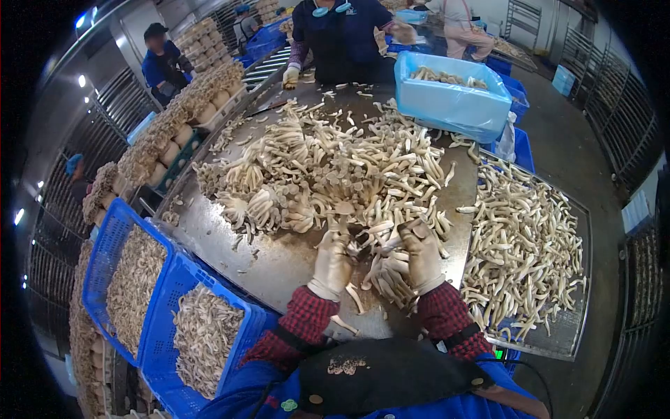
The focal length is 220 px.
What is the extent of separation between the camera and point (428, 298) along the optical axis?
0.348 meters

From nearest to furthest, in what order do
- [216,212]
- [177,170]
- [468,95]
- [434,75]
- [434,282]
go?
[434,282] < [468,95] < [434,75] < [216,212] < [177,170]

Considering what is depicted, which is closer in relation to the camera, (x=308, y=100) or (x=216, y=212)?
(x=216, y=212)

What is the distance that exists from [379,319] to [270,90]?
4.819 feet

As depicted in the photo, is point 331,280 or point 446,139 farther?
point 446,139

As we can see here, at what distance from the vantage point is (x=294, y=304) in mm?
369

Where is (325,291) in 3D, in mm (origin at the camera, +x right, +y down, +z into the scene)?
(-33, 128, 366)

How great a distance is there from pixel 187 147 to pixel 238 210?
728 mm

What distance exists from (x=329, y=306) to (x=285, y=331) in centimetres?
9.6

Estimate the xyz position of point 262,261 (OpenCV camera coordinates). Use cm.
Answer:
(-26.2, 13.7, 65.4)

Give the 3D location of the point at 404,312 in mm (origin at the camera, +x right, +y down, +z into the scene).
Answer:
(160, 245, 513)

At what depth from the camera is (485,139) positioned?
0.702m

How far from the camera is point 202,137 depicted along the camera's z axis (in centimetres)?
101.0

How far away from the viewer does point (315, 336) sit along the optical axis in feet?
1.142

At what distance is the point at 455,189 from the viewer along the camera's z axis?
25.74 inches

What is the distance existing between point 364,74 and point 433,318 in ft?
4.182

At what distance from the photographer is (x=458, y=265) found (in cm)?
54.3

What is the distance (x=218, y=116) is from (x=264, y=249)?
99.4 centimetres

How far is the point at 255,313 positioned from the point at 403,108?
31.33 inches

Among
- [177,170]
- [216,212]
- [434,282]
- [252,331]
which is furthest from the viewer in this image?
[177,170]

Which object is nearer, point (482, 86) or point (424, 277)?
point (424, 277)

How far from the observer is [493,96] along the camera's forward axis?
0.494m

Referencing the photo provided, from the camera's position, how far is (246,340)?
0.453m
